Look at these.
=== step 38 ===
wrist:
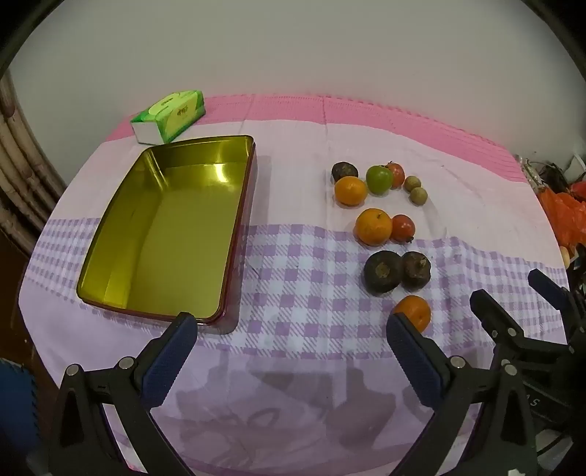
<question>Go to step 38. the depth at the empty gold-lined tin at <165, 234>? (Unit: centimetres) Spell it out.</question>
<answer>twenty-four centimetres</answer>
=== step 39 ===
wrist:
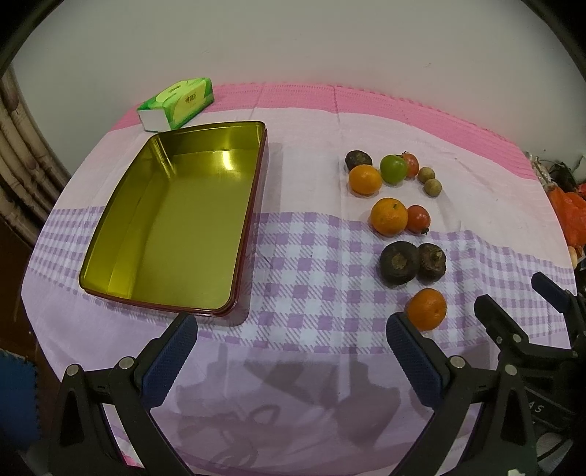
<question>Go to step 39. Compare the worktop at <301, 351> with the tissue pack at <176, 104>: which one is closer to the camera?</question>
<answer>the worktop</answer>
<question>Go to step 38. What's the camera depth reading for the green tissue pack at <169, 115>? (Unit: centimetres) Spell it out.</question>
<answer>thirty-one centimetres</answer>
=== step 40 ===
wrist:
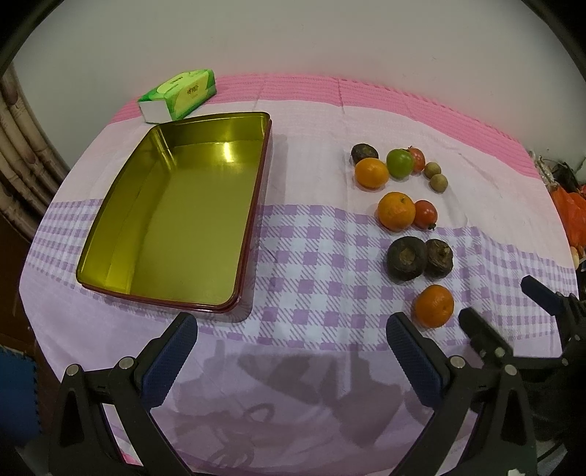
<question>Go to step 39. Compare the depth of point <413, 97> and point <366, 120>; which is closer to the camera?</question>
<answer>point <366, 120></answer>
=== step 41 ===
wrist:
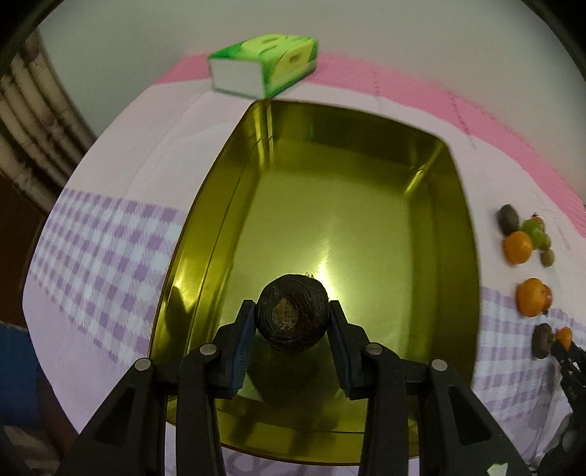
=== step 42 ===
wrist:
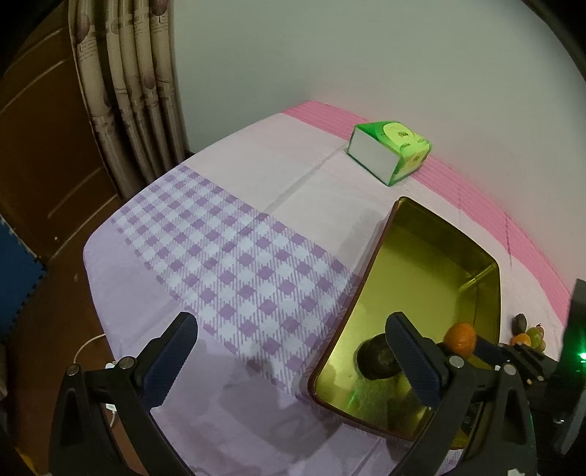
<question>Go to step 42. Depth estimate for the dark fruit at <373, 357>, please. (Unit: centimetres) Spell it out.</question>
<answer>sixteen centimetres</answer>
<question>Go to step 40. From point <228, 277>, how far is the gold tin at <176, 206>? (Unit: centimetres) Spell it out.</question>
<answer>eleven centimetres</answer>
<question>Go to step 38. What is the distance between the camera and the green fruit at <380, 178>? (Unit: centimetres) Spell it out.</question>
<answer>twenty-six centimetres</answer>
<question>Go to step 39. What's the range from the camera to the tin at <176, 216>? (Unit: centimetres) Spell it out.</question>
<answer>twenty-four centimetres</answer>
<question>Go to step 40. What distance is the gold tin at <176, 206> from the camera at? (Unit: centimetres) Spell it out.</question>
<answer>twenty-three centimetres</answer>
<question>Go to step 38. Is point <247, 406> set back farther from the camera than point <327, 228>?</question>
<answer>no</answer>
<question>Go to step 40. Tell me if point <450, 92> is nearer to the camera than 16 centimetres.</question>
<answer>no</answer>
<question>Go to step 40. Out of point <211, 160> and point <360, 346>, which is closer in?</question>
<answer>point <360, 346></answer>
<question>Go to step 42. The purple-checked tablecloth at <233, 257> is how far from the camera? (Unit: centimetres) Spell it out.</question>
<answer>twenty-two centimetres</answer>
